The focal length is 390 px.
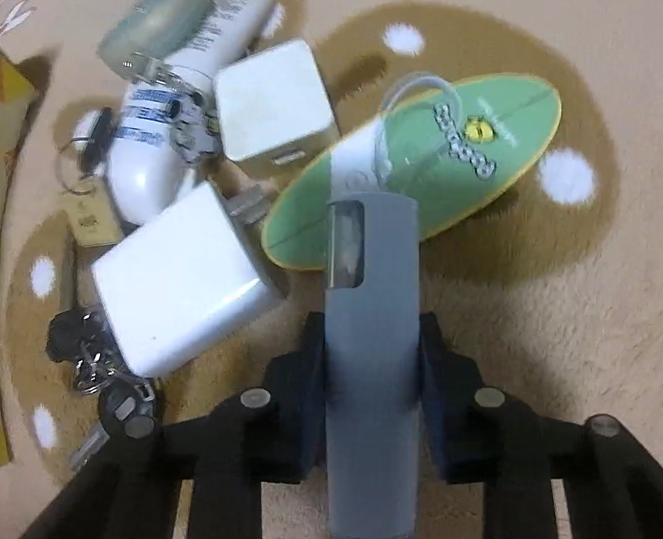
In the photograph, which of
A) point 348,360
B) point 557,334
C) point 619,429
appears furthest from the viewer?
point 557,334

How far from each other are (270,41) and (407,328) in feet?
0.533

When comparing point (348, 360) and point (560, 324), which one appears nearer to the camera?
point (348, 360)

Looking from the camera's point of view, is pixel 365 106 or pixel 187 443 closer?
pixel 187 443

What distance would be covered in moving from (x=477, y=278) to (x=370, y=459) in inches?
3.01

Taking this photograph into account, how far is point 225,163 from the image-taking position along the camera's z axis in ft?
0.539

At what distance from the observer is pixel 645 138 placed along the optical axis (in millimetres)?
138

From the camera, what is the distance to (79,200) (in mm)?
144

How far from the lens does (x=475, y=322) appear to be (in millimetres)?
134

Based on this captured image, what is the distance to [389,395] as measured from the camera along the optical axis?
0.102 meters

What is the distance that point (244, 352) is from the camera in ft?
0.477

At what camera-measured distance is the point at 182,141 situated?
142mm

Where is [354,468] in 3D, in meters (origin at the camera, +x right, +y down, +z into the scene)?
(0.005, 0.058, 0.101)

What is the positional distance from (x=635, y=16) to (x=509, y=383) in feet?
0.850

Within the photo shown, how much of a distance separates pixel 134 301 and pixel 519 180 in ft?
0.516

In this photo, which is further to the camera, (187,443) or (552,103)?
(552,103)

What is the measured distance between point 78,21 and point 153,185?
219mm

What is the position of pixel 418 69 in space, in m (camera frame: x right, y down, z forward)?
(0.040, -0.093, 0.161)

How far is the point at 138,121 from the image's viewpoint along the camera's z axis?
137 millimetres

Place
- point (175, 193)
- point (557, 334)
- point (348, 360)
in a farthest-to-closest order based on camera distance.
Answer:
point (175, 193) → point (557, 334) → point (348, 360)

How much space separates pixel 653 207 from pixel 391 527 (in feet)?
0.556

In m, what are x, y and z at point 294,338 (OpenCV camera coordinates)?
(-0.014, 0.026, 0.144)

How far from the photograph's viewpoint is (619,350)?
0.121 metres
